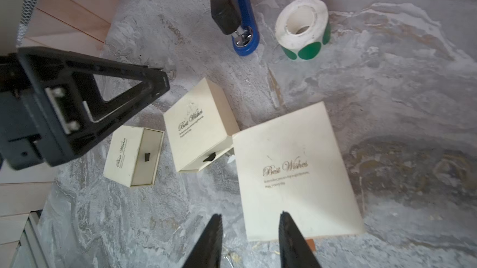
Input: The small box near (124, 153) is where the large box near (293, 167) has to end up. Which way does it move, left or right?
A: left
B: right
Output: A
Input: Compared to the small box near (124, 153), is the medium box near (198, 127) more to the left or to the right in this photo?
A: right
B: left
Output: A
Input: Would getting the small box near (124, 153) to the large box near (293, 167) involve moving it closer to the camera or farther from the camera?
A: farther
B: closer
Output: B
